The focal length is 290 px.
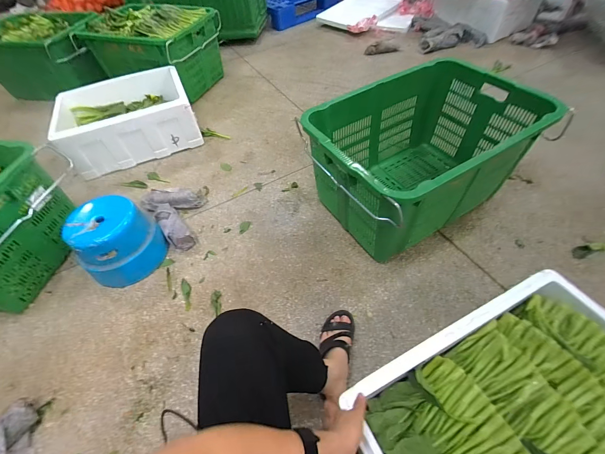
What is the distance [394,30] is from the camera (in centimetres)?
223.9

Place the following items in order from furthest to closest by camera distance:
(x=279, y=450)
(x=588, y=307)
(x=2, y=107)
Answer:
(x=2, y=107)
(x=588, y=307)
(x=279, y=450)

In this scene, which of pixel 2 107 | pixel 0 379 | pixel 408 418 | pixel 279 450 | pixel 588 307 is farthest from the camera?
pixel 2 107

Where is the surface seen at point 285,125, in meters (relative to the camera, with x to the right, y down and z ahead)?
(-0.092, -0.539, 1.574)

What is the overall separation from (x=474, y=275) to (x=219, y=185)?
103.9 centimetres

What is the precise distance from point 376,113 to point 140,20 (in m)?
1.526

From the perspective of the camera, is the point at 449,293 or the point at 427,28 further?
the point at 427,28

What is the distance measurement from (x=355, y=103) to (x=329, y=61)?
1215mm

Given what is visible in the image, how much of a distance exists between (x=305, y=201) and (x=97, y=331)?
0.829 meters

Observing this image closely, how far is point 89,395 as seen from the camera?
2.639ft

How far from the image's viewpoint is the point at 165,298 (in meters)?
0.975

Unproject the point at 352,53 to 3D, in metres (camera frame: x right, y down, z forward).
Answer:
(0.349, -1.222, 2.073)

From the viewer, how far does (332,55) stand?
2.059m

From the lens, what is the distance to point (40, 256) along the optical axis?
3.247 feet

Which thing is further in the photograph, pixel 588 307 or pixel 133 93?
pixel 133 93

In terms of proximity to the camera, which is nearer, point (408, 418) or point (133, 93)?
point (408, 418)

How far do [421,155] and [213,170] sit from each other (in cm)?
95.9

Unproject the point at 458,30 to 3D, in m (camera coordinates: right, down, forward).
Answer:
(1.076, -1.359, 2.038)

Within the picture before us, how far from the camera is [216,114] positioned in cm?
168.1

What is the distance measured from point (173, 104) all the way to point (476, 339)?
142.1 centimetres

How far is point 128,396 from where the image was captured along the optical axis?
0.799m

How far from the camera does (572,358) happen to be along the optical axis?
1.899 feet

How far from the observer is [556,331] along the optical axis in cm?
61.5
